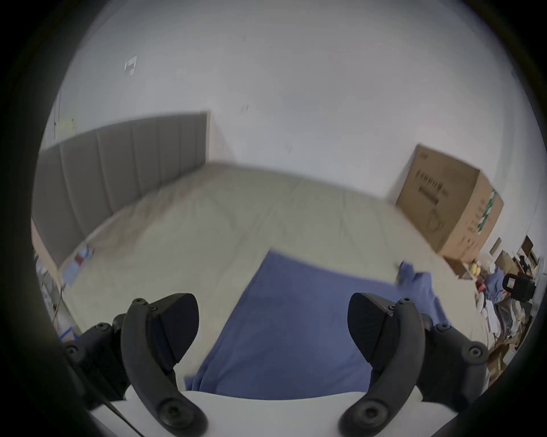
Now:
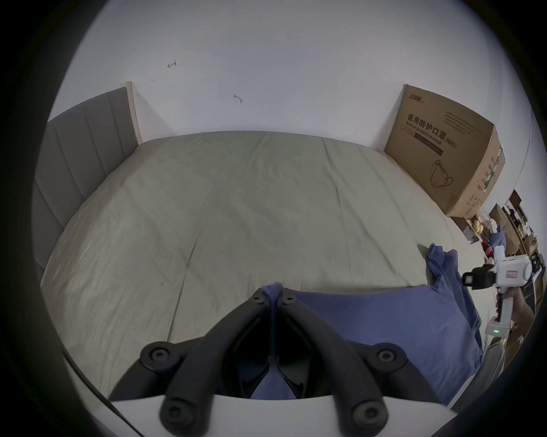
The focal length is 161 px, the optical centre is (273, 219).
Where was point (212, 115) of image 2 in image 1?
[267, 156]
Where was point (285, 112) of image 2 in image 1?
[320, 164]
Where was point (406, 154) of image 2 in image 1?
[411, 205]
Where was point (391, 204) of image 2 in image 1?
[380, 235]
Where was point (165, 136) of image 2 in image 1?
[228, 161]
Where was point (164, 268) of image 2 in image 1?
[235, 232]
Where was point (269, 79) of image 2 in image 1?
[312, 137]
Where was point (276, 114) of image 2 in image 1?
[313, 165]
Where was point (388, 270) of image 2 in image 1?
[363, 265]
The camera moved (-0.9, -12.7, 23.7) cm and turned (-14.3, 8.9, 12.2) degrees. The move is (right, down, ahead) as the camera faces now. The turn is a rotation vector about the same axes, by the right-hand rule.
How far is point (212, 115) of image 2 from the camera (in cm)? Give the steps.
In image 1: (267, 156)
Lens distortion: too large to triangulate
Estimated depth: about 66.1 cm
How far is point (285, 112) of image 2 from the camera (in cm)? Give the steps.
In image 1: (320, 164)
Lens distortion: too large to triangulate
Estimated depth: about 69.3 cm
